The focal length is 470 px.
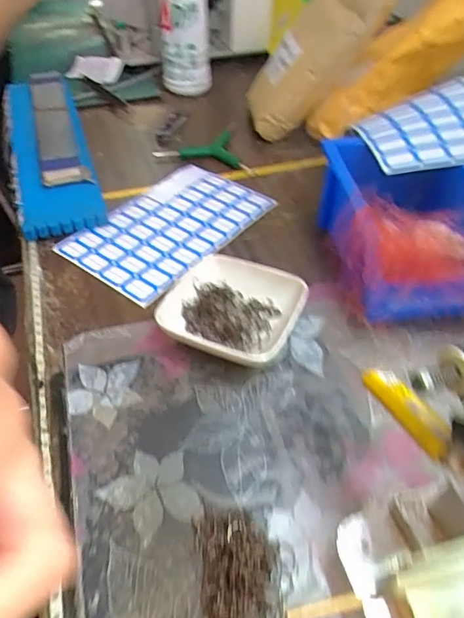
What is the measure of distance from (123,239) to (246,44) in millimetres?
779

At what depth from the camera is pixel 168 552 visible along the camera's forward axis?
25.8cm

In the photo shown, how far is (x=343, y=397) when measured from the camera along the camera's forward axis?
1.088ft

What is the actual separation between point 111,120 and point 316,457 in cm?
54.3

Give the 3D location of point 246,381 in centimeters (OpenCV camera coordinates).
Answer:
(1.1, 5.3, 33.9)

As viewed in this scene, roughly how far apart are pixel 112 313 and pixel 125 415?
10.0 cm

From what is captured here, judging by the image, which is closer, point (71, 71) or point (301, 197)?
point (301, 197)

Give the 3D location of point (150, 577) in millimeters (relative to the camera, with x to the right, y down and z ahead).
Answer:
(-43, 143, 250)

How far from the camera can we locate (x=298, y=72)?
558 millimetres

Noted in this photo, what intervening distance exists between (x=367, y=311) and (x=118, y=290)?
0.210 metres

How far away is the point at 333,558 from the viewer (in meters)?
0.256

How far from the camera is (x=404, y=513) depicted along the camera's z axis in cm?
24.5

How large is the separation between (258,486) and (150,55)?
726 mm

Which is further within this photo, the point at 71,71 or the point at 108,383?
the point at 71,71

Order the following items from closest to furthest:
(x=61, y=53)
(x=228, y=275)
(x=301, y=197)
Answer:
1. (x=228, y=275)
2. (x=301, y=197)
3. (x=61, y=53)

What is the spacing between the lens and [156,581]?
24.9cm

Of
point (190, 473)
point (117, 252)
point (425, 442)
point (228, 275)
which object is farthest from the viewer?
point (117, 252)

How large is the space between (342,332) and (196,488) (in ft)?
0.548

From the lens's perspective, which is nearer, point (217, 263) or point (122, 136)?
point (217, 263)

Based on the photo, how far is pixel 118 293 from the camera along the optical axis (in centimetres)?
40.6

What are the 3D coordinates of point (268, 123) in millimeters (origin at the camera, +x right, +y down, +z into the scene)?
(45, -231, 584)

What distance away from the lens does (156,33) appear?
740 millimetres

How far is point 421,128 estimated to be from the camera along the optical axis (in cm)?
43.1
